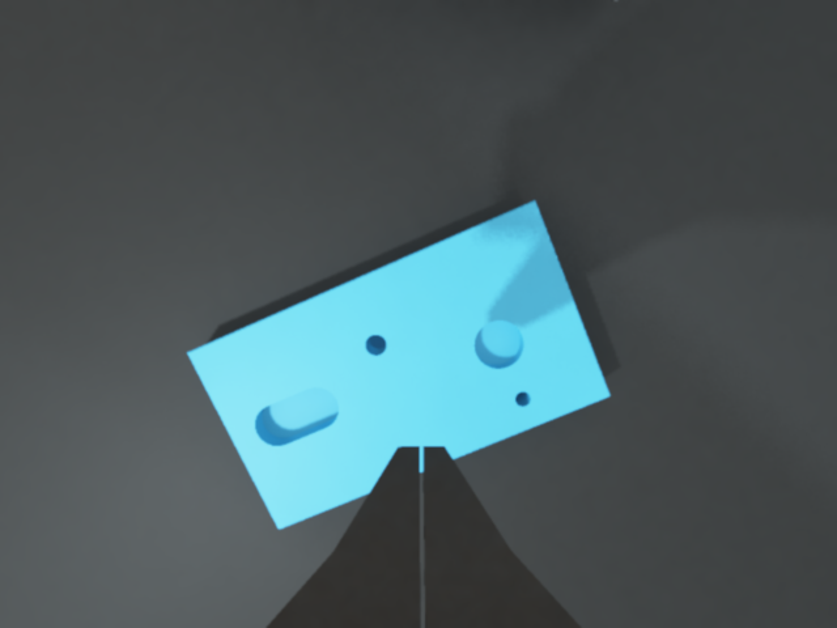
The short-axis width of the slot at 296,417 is 16 millimetres.
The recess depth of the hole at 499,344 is 6 millimetres.
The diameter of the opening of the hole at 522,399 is 6 millimetres.
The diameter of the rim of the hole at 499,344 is 17 millimetres.
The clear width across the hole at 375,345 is 8 millimetres.
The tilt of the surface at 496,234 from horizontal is 0 degrees.
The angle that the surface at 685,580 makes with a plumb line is 90 degrees.
